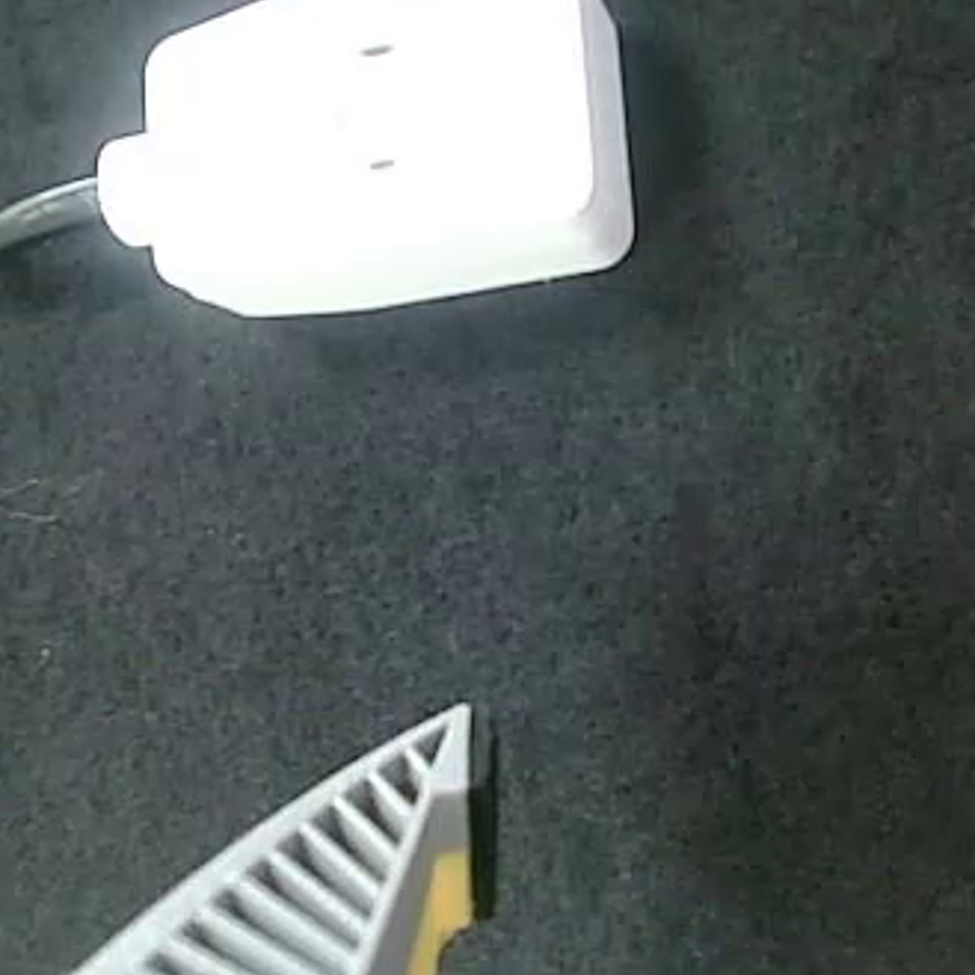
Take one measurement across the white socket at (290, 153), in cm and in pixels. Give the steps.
Actual size ≈ 5.1 cm
Opposite edges: (99, 192), (622, 88)
Size in pixels = √((622 − 99)² + (192 − 88)²) = 533 px
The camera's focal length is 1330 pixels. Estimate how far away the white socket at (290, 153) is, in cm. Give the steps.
Distance from the camera = focal length × actual size ÷ size in pixels = 1330 × 5.1 ÷ 533 = 12.7 cm
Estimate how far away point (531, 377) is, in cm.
13.0
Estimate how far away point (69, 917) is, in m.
0.14
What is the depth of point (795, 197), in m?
0.12
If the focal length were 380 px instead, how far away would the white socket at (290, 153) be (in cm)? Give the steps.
Distance from the camera = focal length × actual size ÷ size in pixels = 380 × 5.1 ÷ 533 = 3.6 cm
